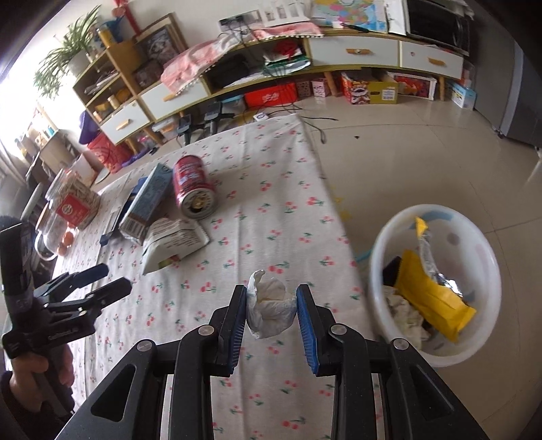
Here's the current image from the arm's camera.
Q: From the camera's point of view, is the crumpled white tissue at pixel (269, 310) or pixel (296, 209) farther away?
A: Pixel (296, 209)
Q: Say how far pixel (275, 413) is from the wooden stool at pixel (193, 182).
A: No wooden stool in view
